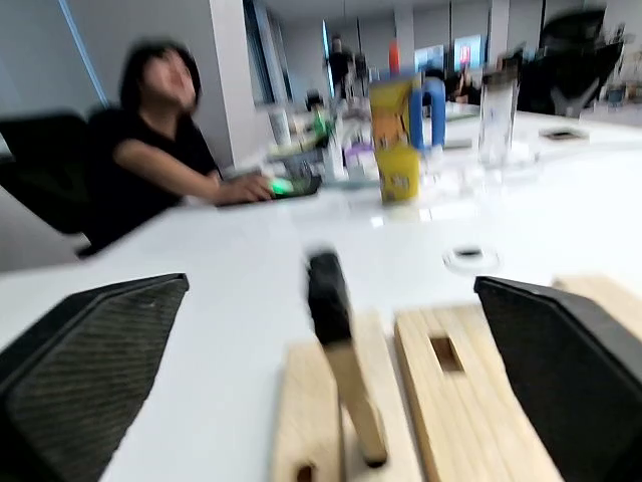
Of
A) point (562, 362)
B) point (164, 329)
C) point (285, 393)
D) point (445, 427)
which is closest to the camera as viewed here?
point (562, 362)

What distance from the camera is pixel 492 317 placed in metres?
0.089

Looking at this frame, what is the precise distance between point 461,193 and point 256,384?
1.543ft

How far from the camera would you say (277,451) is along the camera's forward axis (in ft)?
0.542

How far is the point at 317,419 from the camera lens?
177 millimetres

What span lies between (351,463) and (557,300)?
5.31 inches

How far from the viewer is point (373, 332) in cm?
22.9

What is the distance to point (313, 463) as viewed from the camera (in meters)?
0.155

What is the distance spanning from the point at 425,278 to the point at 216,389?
22.6 cm

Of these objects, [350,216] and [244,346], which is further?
[350,216]

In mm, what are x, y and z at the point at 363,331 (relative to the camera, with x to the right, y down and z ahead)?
(27, 53, 231)

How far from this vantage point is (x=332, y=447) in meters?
0.160

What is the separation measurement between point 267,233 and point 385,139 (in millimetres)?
253

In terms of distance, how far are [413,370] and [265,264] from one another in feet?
0.891

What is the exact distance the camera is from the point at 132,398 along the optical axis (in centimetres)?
6.9

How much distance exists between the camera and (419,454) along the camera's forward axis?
168mm

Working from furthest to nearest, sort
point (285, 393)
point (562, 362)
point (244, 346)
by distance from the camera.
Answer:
point (244, 346) > point (285, 393) > point (562, 362)

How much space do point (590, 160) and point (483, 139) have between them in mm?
195

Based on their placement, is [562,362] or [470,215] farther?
[470,215]

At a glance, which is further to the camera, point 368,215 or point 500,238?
point 368,215

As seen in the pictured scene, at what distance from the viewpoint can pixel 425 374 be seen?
7.31 inches

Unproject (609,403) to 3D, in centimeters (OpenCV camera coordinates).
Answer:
(4.5, 2.3, 4.8)

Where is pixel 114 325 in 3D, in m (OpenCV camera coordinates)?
(-0.045, 0.013, 0.064)
